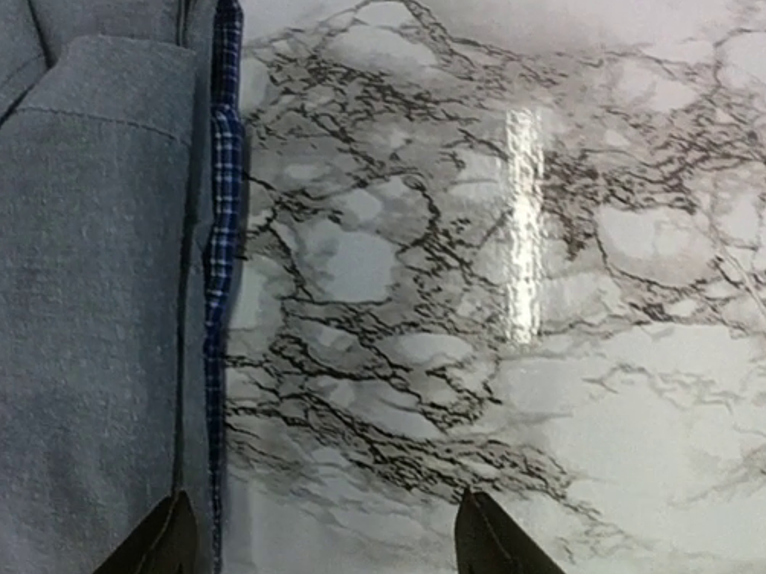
Q: Compared with panning right, does panning the camera left carry more or less chance of the blue checked cloth seen at (225, 103) blocking the middle of the view?
A: more
Q: To lose sight of the blue checked cloth seen at (225, 103) as quickly as possible by panning, which way should the camera go, right or left?
A: right
